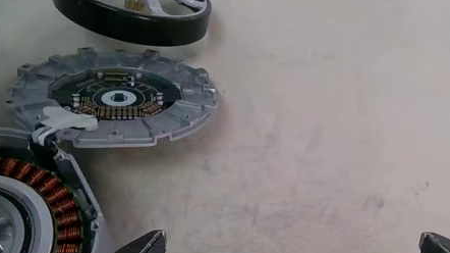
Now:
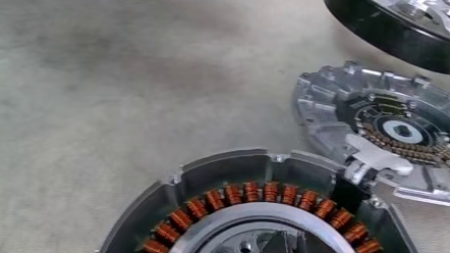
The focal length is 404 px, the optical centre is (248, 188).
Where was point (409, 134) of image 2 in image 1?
[124, 98]
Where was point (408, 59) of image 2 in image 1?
[125, 38]
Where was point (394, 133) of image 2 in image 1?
[109, 100]
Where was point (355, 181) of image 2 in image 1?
[41, 142]
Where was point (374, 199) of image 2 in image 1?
[59, 154]
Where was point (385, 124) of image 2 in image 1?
[104, 95]
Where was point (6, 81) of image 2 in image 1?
out of view
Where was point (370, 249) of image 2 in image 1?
[59, 195]
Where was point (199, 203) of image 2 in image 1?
out of view
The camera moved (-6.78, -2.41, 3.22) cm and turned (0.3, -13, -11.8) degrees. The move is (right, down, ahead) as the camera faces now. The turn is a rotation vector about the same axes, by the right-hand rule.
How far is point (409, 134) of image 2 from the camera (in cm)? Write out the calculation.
Match in image 1: (124, 98)
Lens distortion: small
With the camera's turn undone = (124, 98) rotated by (-0.3, 13, 11.8) degrees = (238, 90)
Parallax in x = 238 - 409 = -171 px
Pixels from centre = 238 - 248 = -10 px
Depth = (focal length * move right - pixels from centre * move ahead) / parallax = (404 * (-6.78) - (-10) * 3.22) / (-171) = (-2739.12 - (-32.2)) / (-171) = -2706.92 / (-171) = 15.8 cm
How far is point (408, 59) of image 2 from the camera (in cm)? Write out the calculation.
Match in image 1: (125, 38)
Lens distortion: small
With the camera's turn undone = (125, 38) rotated by (-0.3, 13, 11.8) degrees = (251, 33)
Parallax in x = 251 - 408 = -157 px
Pixels from centre = 251 - 248 = 3 px
Depth = (focal length * move right - pixels from centre * move ahead) / parallax = (404 * (-6.78) - 3 * 3.22) / (-157) = (-2739.12 - 9.66) / (-157) = -2748.78 / (-157) = 17.5 cm
